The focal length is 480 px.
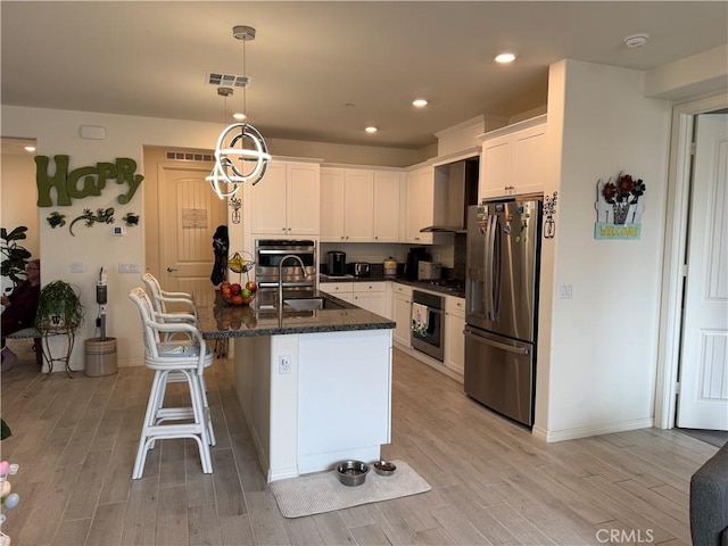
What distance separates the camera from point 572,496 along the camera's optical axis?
8.93 feet

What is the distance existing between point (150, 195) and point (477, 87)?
4355 millimetres

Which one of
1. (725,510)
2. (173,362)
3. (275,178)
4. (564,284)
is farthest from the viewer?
(275,178)

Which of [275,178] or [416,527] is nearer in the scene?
[416,527]

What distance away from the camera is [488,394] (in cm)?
405

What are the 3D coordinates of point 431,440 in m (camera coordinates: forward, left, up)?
(3.44, -0.48, -1.19)

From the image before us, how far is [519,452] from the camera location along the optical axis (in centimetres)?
329

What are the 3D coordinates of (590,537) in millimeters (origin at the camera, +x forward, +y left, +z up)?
(2350, -1102, -1285)

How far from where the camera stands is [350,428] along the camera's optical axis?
2.99 metres

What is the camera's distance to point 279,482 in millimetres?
2797

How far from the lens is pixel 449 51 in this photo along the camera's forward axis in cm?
320

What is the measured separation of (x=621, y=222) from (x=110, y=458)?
3861 millimetres

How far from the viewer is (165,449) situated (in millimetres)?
3232

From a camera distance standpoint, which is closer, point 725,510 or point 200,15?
point 725,510

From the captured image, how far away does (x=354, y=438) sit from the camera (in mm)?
3010

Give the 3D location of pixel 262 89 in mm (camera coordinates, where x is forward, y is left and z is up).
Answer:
(4098, 863, 1556)

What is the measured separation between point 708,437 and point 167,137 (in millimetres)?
5613

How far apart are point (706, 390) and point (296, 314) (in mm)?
3149

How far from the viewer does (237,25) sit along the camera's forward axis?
286 cm

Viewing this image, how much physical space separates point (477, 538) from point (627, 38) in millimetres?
2932

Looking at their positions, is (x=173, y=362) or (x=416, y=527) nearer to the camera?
(x=416, y=527)

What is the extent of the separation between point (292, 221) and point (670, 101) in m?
3.79

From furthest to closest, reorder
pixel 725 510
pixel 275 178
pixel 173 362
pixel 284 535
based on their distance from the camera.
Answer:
pixel 275 178
pixel 173 362
pixel 284 535
pixel 725 510
